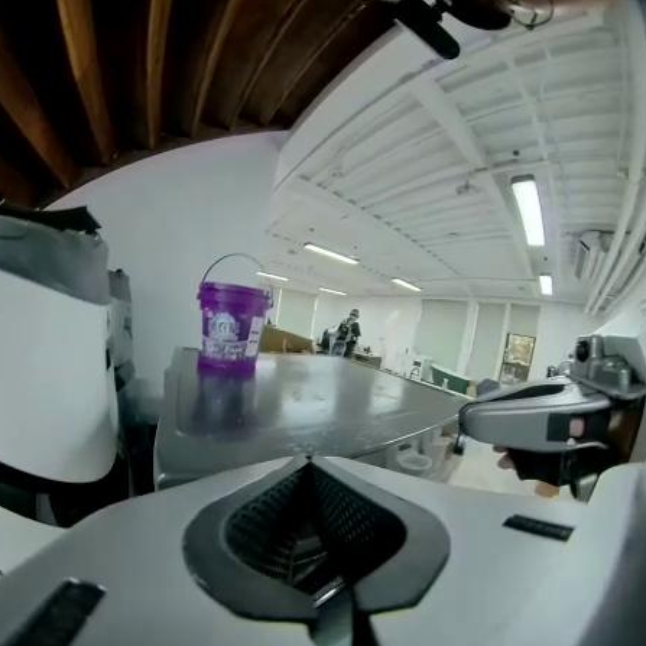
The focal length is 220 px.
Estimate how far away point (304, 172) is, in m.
2.08
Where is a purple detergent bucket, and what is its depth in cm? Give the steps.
Position in the image: (236, 311)
Endpoints: (203, 314), (265, 314)
Span in the image = 265 − 203 = 62 px
Actual span ≈ 12.8 cm
Distance = focal length × actual span / span in the image = 220 × 12.8 / 62 = 45.4 cm
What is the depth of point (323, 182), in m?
2.22
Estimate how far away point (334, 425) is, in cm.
25.6
